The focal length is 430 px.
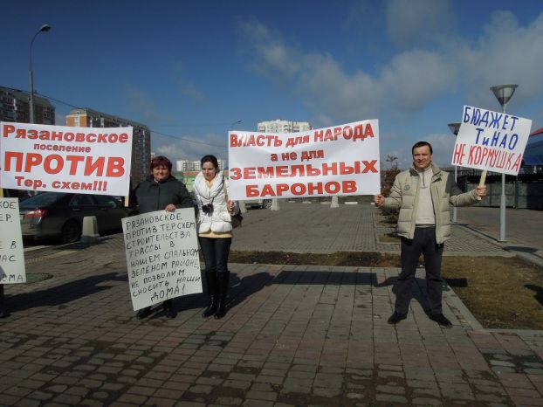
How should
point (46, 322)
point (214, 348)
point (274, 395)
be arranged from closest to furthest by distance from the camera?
point (274, 395) → point (214, 348) → point (46, 322)

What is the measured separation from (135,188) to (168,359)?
2319mm

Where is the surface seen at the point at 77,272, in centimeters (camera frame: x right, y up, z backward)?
(-360, -127, -799)

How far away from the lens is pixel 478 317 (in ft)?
17.1

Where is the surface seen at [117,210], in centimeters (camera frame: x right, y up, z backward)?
(-531, -26, -1485)

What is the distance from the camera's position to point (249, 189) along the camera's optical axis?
564cm

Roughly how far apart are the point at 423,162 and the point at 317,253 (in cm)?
507

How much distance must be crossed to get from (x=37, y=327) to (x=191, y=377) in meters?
2.34

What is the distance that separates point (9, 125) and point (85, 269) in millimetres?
3494

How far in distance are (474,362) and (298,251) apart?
6.13m

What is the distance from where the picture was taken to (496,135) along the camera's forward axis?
5.91 metres

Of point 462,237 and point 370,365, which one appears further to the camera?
point 462,237

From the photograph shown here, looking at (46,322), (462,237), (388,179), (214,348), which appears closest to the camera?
(214,348)

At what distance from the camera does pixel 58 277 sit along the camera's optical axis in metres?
7.52

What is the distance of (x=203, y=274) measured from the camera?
747 cm

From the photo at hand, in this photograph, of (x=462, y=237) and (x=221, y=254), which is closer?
(x=221, y=254)

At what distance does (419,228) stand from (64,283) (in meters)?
5.61

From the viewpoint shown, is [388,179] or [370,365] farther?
[388,179]

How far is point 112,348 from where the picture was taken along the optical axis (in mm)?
4266

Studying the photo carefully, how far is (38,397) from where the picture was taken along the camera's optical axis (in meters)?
3.32

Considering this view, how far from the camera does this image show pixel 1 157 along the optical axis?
5473 mm

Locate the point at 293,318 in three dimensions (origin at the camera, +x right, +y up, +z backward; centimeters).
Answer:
(27, -137, -516)

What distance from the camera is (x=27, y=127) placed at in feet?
18.5
